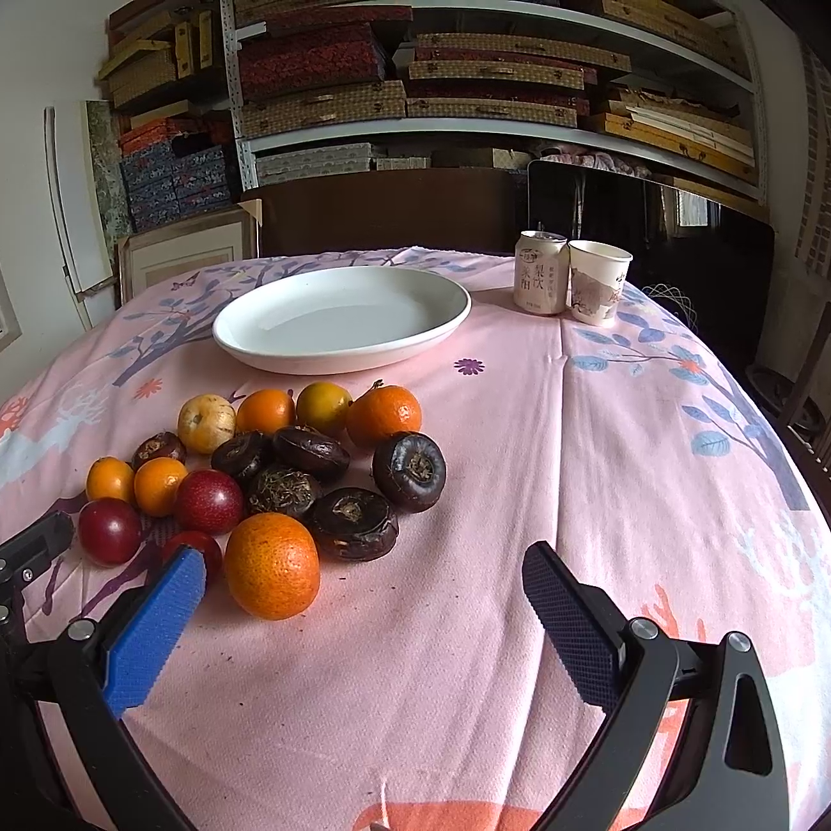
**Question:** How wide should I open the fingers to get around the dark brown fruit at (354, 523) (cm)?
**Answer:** About 4.3 centimetres.

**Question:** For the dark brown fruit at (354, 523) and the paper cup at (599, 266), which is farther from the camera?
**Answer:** The paper cup.

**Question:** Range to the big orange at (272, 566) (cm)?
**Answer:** About 14.4 centimetres.

